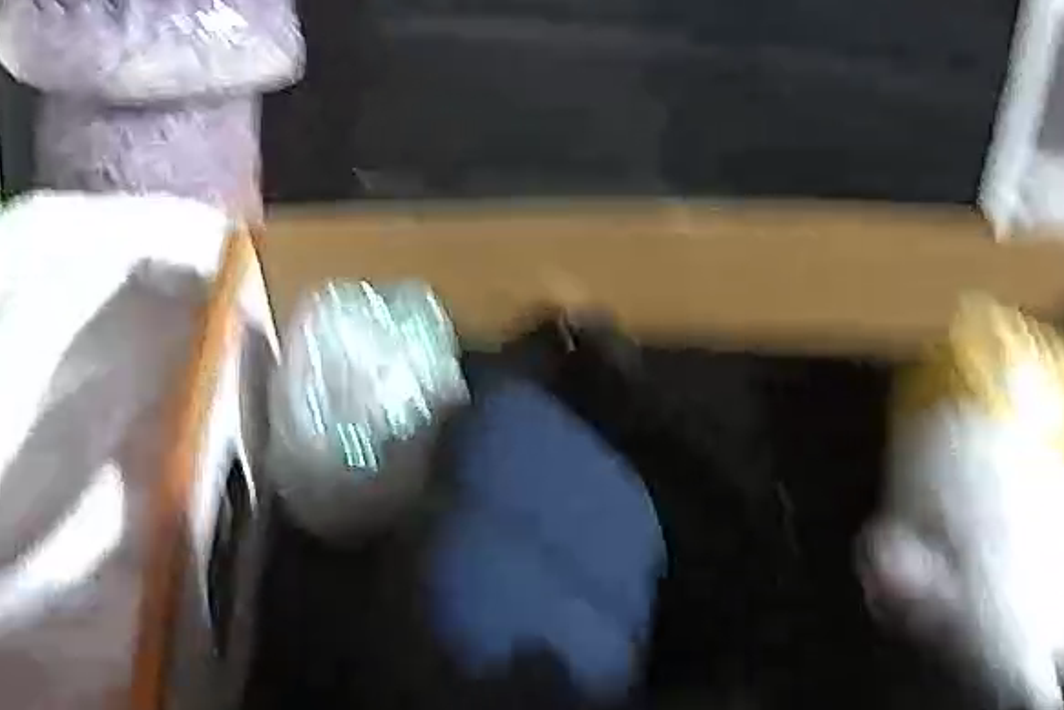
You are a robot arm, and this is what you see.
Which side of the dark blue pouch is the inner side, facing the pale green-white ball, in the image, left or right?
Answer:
left
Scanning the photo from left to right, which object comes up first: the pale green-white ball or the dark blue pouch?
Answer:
the pale green-white ball
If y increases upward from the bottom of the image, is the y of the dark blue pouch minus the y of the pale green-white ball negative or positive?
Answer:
negative
